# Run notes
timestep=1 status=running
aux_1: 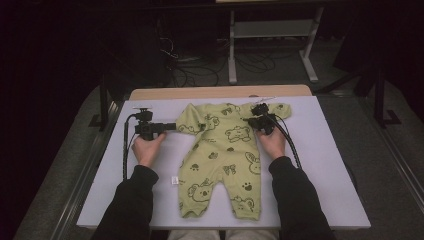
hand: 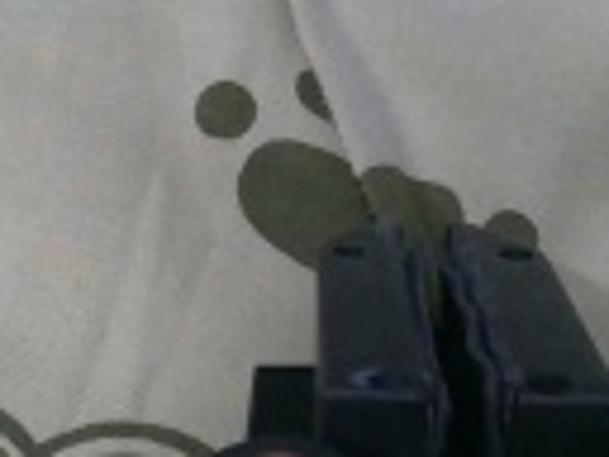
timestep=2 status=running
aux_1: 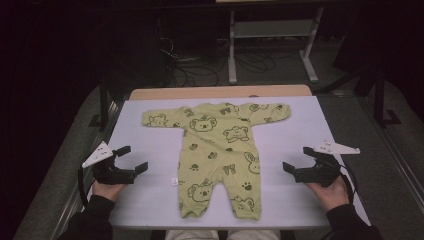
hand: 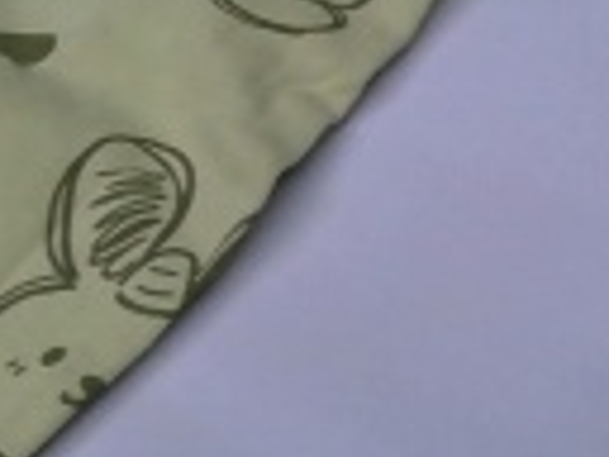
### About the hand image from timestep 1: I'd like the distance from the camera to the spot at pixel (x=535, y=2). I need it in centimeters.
Its depth is about 13.1 centimetres.

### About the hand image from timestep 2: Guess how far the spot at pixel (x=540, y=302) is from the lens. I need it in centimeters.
About 19.9 centimetres from the camera.

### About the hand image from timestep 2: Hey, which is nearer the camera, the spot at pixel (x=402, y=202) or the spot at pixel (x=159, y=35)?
That's the spot at pixel (x=402, y=202).

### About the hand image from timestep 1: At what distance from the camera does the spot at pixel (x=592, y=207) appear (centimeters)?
It's roughly 12.2 centimetres from the lens.

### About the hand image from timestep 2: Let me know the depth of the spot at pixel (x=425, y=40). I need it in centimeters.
Close to 26.4 centimetres.

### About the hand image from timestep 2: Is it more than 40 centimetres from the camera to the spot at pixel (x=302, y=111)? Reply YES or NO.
NO

